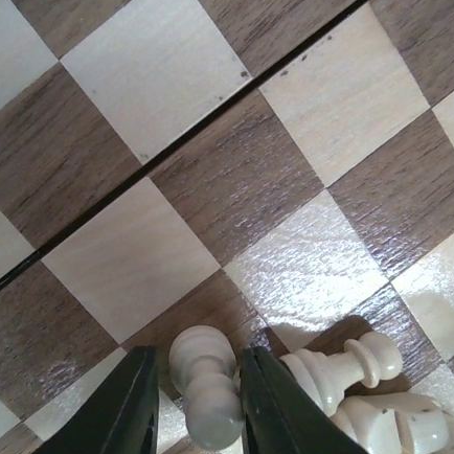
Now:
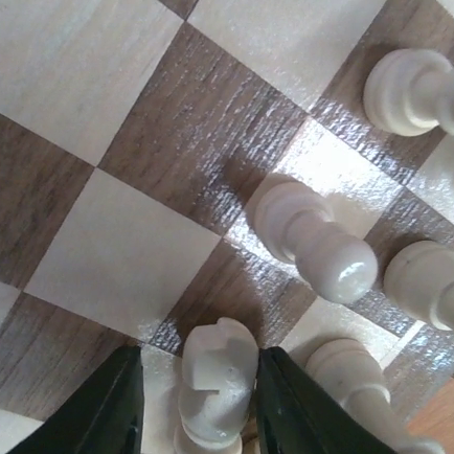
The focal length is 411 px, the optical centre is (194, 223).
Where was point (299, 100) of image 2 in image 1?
out of view
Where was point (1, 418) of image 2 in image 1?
hidden
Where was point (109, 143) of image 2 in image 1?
[343, 174]
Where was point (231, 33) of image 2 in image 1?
out of view
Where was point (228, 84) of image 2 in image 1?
[441, 162]
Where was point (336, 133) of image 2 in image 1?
out of view
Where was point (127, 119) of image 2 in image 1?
[363, 161]
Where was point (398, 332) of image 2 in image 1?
out of view
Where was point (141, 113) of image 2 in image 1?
[375, 160]
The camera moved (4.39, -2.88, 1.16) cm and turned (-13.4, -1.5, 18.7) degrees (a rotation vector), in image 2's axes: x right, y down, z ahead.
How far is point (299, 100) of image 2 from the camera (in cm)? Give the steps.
Same point in image 1: out of view, so can't triangulate
Depth by eye: about 8.0 cm
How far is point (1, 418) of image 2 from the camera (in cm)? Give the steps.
Same point in image 1: hidden, so can't triangulate
Depth by eye: about 9.5 cm
